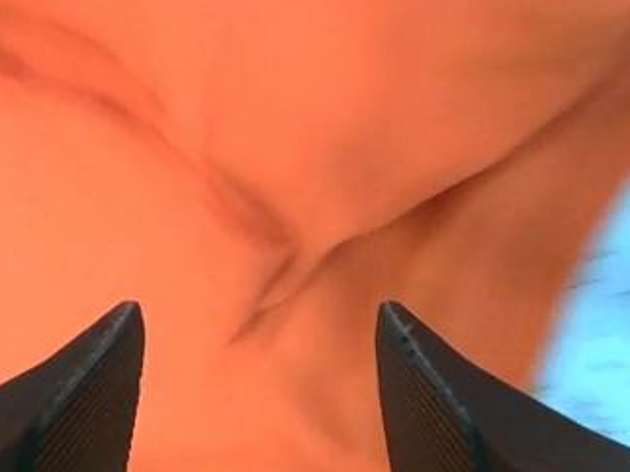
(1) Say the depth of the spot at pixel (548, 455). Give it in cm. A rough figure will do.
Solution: approximately 8 cm
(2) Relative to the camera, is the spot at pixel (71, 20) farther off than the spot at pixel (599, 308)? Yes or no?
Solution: yes
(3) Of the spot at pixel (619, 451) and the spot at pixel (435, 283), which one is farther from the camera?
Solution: the spot at pixel (435, 283)
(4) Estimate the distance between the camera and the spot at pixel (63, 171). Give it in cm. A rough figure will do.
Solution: approximately 27 cm
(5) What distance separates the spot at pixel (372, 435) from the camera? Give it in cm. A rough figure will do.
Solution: approximately 25 cm
